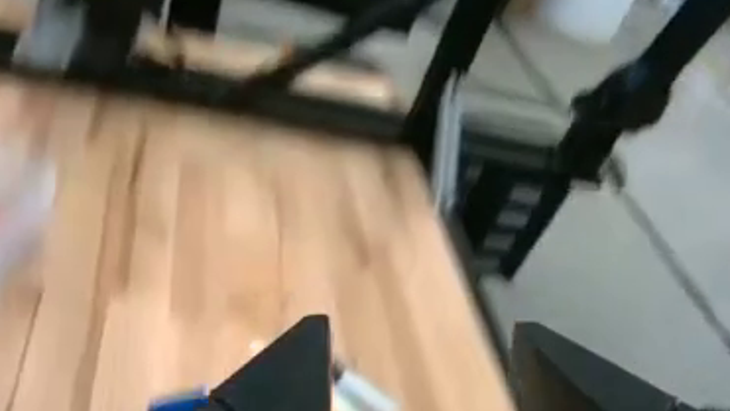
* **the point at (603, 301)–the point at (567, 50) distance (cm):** 221
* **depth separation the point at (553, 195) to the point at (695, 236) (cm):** 180
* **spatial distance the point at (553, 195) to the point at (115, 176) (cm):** 55
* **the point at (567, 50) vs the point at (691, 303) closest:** point at (691, 303)
